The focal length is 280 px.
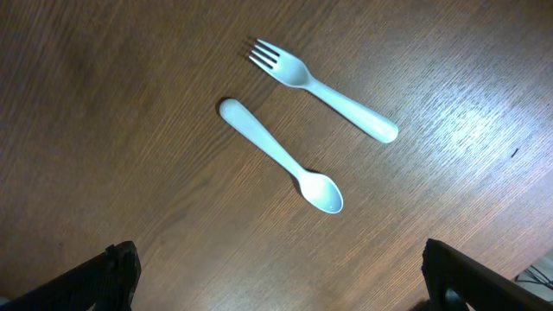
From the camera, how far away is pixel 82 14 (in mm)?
240

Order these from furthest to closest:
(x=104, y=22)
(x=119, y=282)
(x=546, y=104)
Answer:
(x=546, y=104), (x=104, y=22), (x=119, y=282)

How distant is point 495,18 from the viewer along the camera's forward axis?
0.246 meters

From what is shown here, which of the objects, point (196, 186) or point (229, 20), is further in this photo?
point (196, 186)

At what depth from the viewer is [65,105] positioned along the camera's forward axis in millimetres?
265

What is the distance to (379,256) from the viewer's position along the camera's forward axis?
0.330m

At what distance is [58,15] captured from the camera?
0.240m

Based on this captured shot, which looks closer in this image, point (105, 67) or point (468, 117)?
point (105, 67)

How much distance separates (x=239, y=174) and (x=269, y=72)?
0.106 metres

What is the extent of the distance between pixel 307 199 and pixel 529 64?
245mm

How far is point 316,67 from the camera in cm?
25.7

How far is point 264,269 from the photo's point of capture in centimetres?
33.4

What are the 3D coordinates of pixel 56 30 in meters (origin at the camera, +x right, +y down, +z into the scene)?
(-0.191, -0.109, 0.244)

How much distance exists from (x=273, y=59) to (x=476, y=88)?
0.197 metres

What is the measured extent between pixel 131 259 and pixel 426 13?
0.284 metres

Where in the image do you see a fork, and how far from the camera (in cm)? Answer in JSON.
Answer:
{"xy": [321, 89], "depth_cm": 25.6}

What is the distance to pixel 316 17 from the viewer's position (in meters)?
0.243

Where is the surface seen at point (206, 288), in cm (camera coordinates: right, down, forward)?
(-8.3, 16.4, 34.2)
